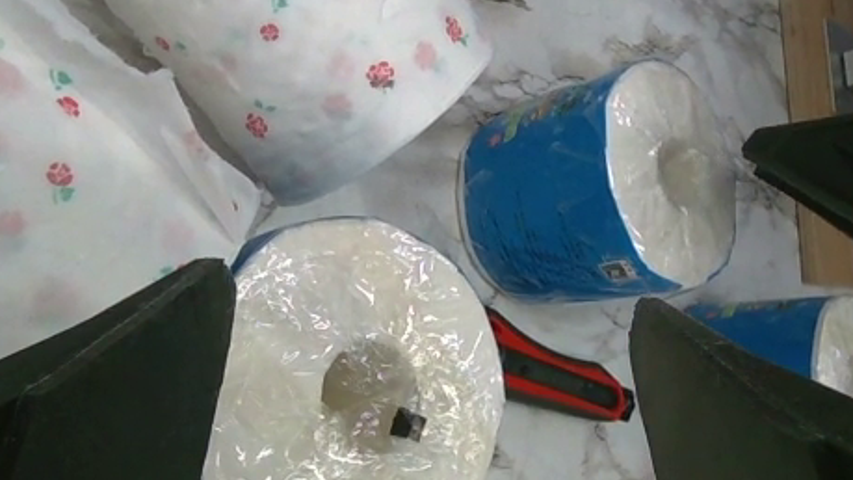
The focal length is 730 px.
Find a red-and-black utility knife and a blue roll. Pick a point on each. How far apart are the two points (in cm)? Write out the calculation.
Red-and-black utility knife: at (543, 378), depth ≈ 39.4 cm
Blue roll: at (595, 188), depth ≈ 31.7 cm
Difference across the image ≈ 10.0 cm
Depth difference = 39.4 - 31.7 = 7.7 cm
Straight-line distance = √(difference across the image² + depth difference²) = √(10.0² + 7.7²) = 12.6 cm
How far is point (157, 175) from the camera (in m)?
0.180
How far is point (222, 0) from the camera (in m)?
0.228
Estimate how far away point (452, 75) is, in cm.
25.8
